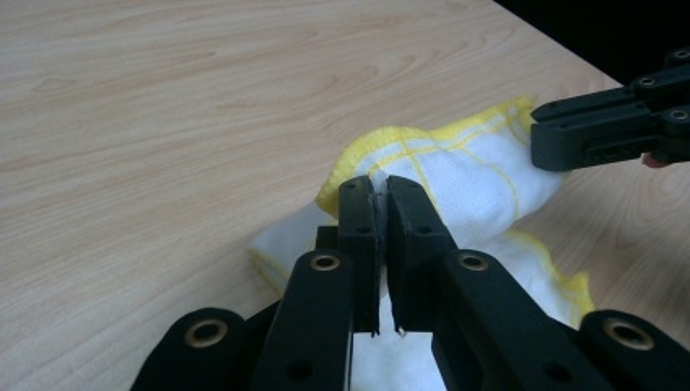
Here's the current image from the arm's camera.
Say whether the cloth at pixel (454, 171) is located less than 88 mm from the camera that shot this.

no

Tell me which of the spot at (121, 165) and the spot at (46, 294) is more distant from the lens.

The spot at (121, 165) is the more distant one.

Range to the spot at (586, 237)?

235 mm.

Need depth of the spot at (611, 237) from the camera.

Estimated at 240 mm.

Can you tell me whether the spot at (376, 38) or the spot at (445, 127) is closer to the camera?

Closer: the spot at (445, 127)

